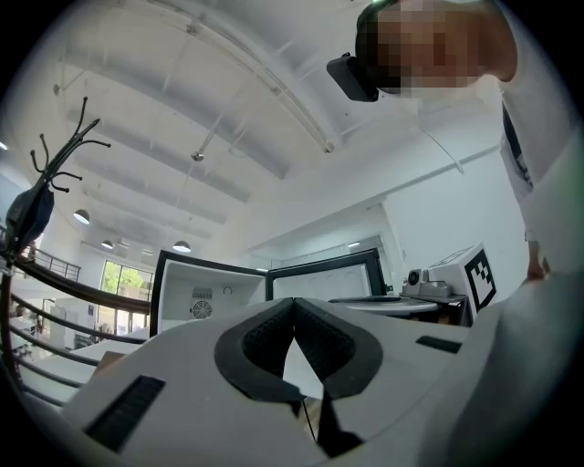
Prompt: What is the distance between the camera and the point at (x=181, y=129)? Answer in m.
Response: roughly 2.15 metres

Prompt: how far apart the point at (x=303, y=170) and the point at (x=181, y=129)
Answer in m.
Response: roughly 3.22 metres

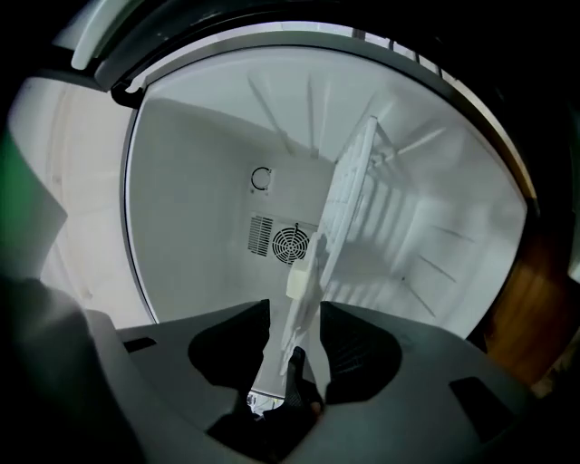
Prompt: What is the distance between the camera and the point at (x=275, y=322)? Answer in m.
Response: roughly 0.28 metres

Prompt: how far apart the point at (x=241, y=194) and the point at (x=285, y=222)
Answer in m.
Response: roughly 0.11 metres

